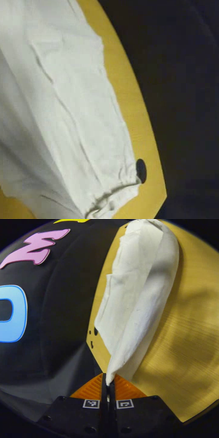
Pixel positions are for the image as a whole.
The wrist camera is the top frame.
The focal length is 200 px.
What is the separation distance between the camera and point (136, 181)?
0.303m

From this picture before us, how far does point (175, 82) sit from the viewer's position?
43.7cm

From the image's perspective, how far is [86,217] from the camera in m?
0.179

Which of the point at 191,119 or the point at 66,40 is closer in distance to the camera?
the point at 66,40

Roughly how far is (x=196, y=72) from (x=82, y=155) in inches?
13.33

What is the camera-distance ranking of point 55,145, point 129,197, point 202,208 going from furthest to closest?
point 202,208, point 129,197, point 55,145

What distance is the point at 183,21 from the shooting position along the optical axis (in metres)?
0.400

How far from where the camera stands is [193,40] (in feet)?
1.295

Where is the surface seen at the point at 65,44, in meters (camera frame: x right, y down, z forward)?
(-0.060, -0.113, 0.267)

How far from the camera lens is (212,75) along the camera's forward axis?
37.9cm

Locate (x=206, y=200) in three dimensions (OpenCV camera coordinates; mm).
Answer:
(252, 232, 383)

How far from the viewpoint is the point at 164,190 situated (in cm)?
45.1

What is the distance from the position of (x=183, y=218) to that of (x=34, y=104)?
47.4cm

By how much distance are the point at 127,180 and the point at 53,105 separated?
17.7 centimetres

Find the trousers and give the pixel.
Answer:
(32, 85)

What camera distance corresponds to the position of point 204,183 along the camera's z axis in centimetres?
39.3

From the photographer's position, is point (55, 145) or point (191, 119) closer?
point (55, 145)

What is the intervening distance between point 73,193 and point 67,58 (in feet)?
0.661
